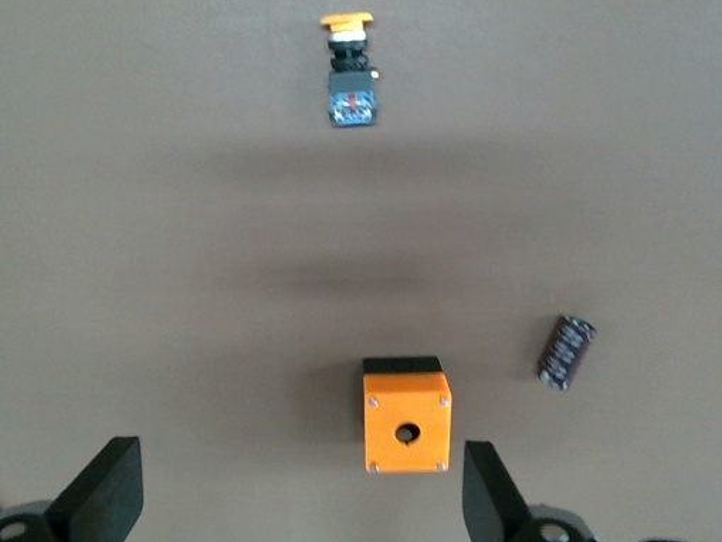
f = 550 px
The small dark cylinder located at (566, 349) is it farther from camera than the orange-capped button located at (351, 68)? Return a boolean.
true
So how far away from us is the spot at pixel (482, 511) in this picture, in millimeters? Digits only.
131
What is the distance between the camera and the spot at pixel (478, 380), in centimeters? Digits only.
52.4
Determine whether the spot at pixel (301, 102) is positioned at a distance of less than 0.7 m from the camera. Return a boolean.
true
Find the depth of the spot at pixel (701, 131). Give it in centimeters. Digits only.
45.0
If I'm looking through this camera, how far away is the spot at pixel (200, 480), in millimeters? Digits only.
556
